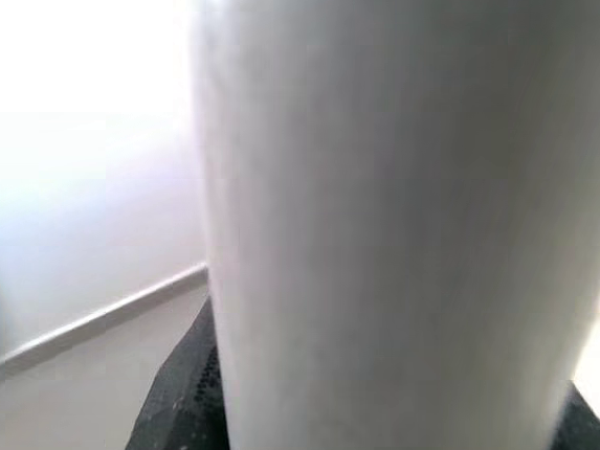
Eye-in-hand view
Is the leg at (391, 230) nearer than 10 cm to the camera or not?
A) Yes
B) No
A
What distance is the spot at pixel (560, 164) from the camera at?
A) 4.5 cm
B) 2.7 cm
A
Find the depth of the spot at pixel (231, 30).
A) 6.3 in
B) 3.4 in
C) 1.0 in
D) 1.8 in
D
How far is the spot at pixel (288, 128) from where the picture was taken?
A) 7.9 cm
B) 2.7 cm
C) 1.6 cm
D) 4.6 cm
D
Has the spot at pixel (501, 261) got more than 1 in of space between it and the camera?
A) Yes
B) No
A
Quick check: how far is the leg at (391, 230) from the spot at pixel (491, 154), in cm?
1.3 cm
